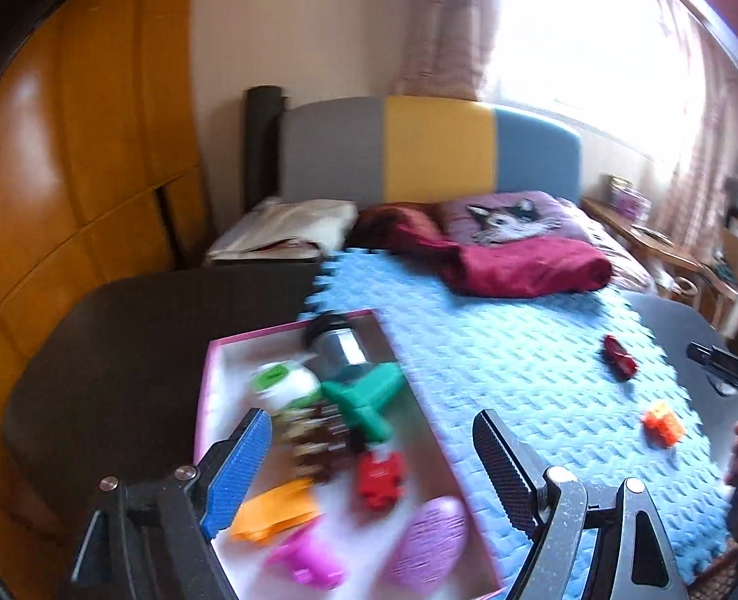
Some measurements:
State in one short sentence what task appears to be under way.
A gripper seems to be moving small objects between a bed and a shallow box.
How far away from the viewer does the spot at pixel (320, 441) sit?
0.181 m.
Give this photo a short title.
Gripper above a box of colourful items
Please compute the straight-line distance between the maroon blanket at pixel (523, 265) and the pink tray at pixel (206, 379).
0.452 m.
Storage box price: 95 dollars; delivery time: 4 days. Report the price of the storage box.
95 dollars
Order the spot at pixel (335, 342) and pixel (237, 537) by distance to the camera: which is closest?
Pixel (237, 537).
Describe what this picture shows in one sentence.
A two-jawed gripper is held over a pink-edged box of colourful small items on a bed with a blue textured mat, a maroon blanket and a cat-print pillow near a bright window.
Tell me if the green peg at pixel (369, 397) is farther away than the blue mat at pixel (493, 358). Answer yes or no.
No.
